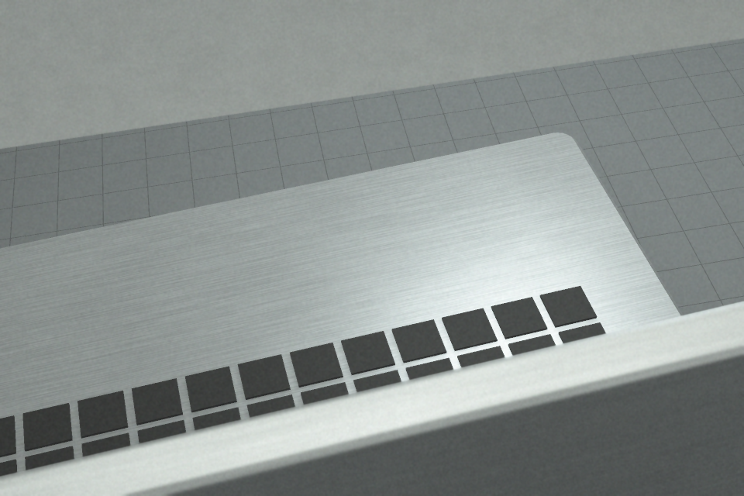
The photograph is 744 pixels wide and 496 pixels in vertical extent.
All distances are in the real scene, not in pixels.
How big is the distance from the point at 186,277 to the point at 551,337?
0.463 ft

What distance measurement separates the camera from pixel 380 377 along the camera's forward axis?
409mm

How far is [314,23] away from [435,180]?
1.404m

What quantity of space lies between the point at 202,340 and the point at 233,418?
0.040m

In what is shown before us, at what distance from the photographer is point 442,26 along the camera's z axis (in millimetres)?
1818

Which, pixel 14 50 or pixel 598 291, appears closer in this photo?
pixel 598 291

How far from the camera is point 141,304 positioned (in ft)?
1.445

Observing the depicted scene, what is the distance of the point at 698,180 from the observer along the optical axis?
1.613 ft

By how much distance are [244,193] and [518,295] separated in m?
0.135

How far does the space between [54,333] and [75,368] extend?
0.020m

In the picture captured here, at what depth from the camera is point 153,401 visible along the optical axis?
15.98 inches

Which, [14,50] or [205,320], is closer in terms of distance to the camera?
[205,320]

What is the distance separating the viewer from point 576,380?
16.3cm

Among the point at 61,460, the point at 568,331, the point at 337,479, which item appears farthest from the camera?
the point at 568,331

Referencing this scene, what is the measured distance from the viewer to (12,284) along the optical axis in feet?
1.482

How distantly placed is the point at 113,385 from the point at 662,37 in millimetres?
1500

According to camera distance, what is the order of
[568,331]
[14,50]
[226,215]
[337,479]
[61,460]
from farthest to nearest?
1. [14,50]
2. [226,215]
3. [568,331]
4. [61,460]
5. [337,479]

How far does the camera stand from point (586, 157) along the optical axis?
48.9cm

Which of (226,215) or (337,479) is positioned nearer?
(337,479)

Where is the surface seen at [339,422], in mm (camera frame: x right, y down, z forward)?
(-5, 24, 160)

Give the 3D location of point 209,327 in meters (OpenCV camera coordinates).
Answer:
(-0.060, 0.029, 0.431)

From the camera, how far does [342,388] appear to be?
15.97 inches

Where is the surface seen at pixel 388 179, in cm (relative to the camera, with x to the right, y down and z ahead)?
(0.7, -2.8, 48.4)
